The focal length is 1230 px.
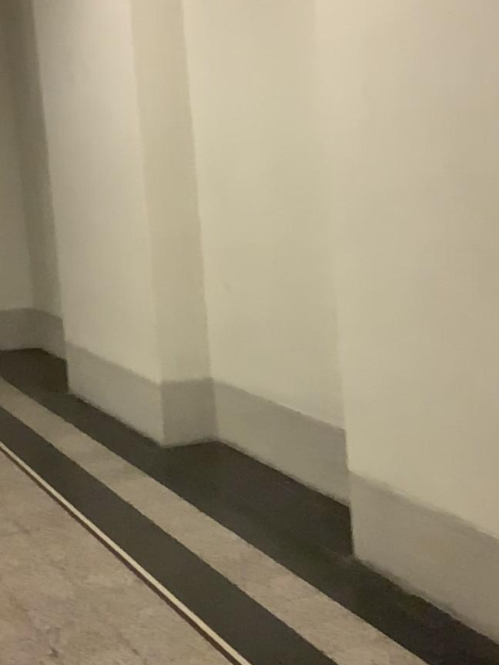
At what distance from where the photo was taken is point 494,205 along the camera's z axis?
3.17 m

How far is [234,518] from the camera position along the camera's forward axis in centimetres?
463

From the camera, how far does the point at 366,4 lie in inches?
141

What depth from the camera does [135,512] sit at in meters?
4.77

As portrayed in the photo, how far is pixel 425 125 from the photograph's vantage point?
3405mm

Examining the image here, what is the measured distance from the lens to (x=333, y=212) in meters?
4.02

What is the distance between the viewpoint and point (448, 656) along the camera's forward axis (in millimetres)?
3320

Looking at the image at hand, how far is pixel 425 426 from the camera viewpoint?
11.9 ft

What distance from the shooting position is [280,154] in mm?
4939
